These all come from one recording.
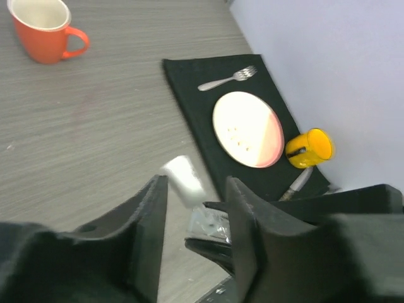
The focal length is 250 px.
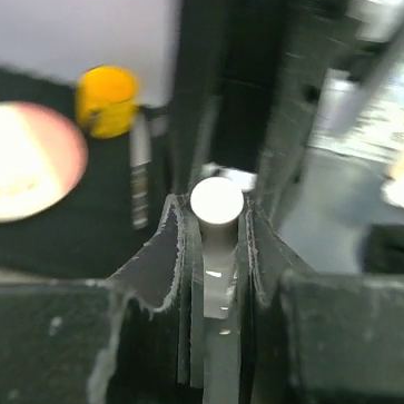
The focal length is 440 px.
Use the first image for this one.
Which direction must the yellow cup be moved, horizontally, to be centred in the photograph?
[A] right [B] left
B
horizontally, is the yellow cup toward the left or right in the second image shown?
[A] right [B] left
B
